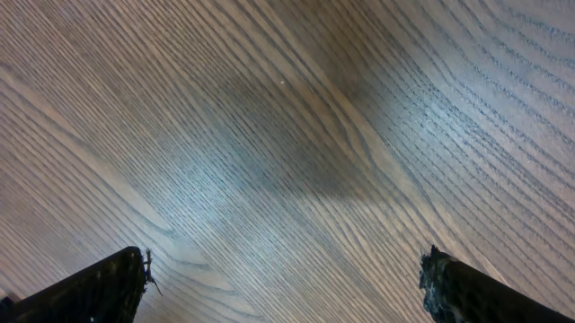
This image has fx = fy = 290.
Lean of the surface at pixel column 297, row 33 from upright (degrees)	90
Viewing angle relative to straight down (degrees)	20
